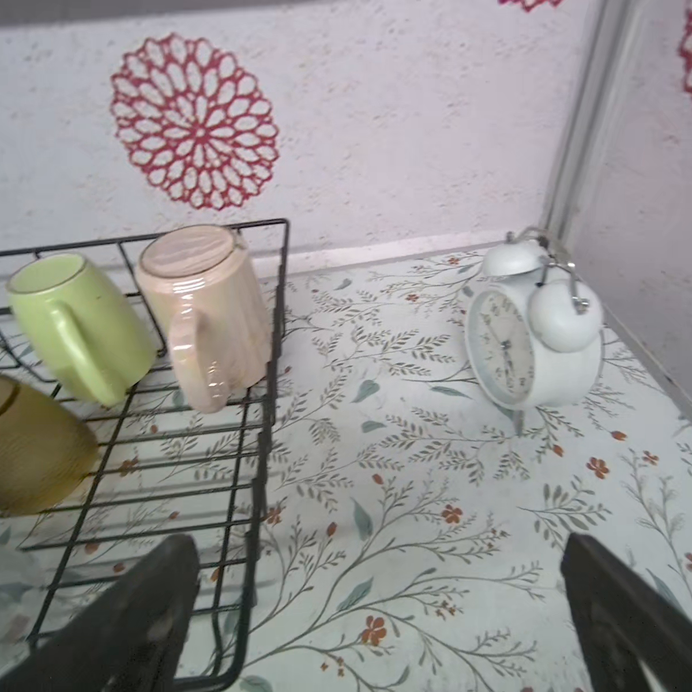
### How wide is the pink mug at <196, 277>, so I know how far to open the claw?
8.0 centimeters.

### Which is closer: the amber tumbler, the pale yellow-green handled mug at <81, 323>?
The amber tumbler.

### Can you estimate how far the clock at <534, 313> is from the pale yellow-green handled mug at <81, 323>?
35.0 centimeters.

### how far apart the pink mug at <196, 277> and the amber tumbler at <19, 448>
15.4 centimeters.

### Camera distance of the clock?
27.2 centimeters.

